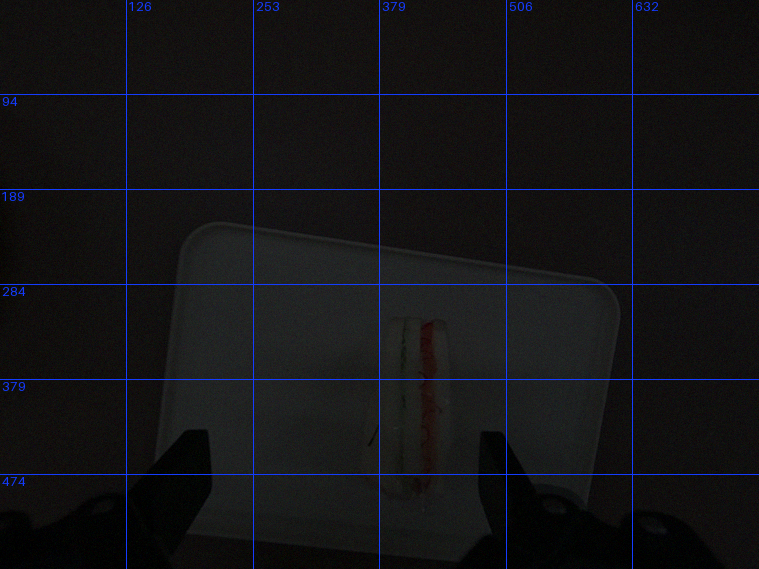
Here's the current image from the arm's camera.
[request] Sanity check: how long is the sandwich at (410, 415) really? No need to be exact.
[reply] I'd put the sandwich at (410, 415) at 14 centimetres.
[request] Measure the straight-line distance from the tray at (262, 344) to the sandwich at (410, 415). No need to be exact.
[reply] That's roughly 14 centimetres.
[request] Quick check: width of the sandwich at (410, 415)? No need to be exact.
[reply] 7 centimetres
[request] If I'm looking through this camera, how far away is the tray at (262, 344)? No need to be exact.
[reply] Its depth is about 39 centimetres.
